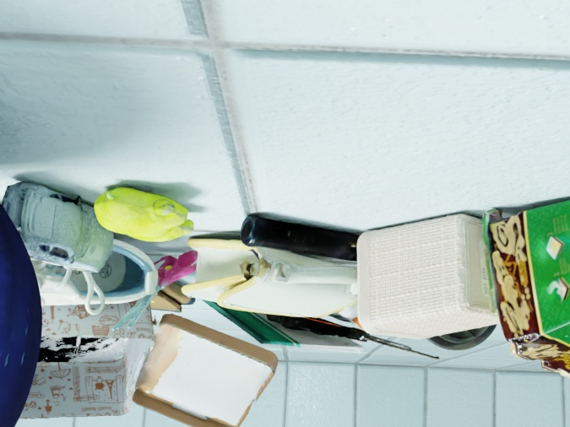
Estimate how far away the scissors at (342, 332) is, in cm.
92.4
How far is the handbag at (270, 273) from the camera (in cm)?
74.0
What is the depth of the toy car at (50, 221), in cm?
59.9
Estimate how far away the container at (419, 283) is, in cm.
64.6
